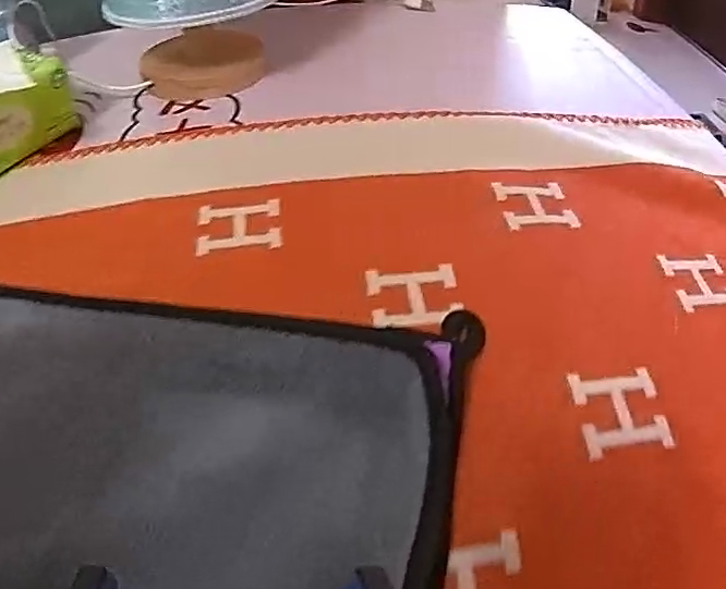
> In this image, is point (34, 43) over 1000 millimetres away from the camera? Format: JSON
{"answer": false}
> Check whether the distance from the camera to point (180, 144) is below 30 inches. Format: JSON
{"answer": true}
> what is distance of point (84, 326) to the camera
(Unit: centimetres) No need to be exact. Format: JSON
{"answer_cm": 29}
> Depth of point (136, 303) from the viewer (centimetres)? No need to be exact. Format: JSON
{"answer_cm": 30}
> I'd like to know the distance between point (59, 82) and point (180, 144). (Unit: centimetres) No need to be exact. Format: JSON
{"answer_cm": 10}
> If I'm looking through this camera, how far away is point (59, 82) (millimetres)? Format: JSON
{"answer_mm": 415}
